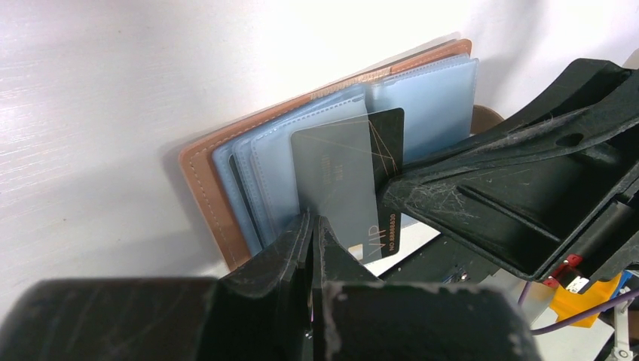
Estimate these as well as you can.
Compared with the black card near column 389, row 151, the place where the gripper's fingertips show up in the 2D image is lower.
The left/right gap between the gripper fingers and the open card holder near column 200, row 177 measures 1.6 inches to the left.
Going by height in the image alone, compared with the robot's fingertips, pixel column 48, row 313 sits lower.
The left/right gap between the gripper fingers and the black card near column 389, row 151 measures 1.4 inches to the right.
